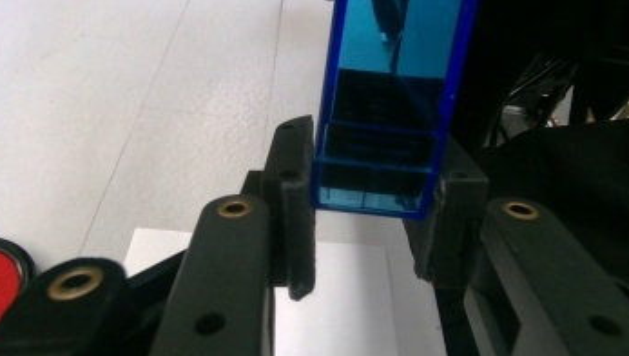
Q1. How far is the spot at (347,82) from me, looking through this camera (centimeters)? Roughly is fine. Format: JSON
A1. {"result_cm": 9}

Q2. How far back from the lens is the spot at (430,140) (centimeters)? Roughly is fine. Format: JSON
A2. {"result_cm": 9}

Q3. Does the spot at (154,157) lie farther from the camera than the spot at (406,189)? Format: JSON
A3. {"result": true}

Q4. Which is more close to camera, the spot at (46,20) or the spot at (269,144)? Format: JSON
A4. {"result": "spot at (269,144)"}

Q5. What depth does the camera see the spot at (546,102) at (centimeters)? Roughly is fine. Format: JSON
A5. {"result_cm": 89}

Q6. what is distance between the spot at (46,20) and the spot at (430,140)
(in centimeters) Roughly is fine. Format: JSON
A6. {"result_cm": 38}

